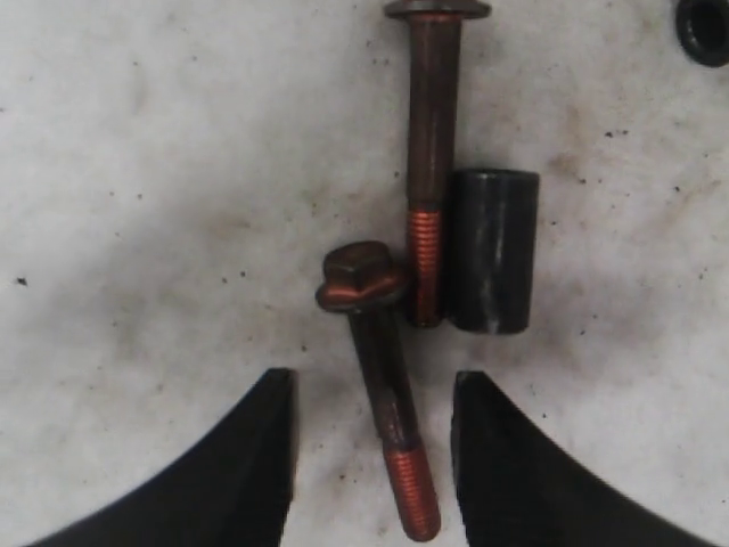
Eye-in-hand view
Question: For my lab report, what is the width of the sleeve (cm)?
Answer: Close to 1.8 centimeters.

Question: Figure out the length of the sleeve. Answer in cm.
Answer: 3.4 centimeters.

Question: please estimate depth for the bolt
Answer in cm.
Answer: 12.5 centimeters from the camera.

